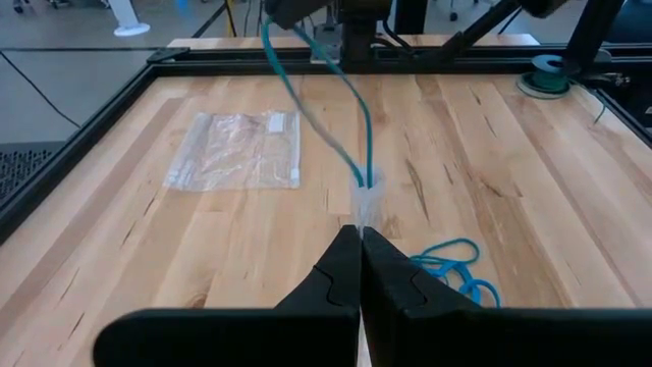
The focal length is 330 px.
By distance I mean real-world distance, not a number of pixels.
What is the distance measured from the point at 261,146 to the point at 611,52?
61.3 centimetres

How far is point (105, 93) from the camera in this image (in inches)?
81.72

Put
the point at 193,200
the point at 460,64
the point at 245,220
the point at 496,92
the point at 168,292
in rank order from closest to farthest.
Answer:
the point at 168,292, the point at 245,220, the point at 193,200, the point at 496,92, the point at 460,64

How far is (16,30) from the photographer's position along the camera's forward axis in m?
3.008

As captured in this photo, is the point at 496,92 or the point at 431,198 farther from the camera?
the point at 496,92

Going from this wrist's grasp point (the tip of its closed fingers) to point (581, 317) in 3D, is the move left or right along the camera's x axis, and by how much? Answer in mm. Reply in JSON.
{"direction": "right", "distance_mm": 17}

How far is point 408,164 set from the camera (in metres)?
0.397

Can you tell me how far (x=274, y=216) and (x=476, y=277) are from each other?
200mm

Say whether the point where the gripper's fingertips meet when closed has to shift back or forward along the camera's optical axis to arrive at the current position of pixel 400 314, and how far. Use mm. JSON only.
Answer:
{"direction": "back", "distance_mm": 48}

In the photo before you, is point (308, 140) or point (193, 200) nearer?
point (193, 200)

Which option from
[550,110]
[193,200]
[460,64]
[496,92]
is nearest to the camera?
[193,200]

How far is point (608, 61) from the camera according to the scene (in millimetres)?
528

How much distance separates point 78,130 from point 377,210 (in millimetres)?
417

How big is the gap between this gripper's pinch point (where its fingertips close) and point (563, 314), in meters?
0.076

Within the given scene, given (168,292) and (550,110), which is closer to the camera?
(168,292)

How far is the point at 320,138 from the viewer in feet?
1.448

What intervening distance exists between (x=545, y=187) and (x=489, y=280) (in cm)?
15.1

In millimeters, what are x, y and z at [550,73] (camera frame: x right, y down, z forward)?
(338, -172, 498)

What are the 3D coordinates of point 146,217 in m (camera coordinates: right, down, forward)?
(-0.194, 0.033, 0.350)

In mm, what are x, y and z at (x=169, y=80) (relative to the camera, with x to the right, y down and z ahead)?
(-282, -189, 582)

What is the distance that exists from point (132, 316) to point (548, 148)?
483mm

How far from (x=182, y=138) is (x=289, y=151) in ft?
0.513

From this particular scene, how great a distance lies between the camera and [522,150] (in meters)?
0.409

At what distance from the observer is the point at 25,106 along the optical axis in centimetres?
199.5

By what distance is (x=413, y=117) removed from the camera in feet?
1.544

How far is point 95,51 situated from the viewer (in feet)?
8.434

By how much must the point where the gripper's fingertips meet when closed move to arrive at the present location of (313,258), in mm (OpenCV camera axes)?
(-24, 47, 197)
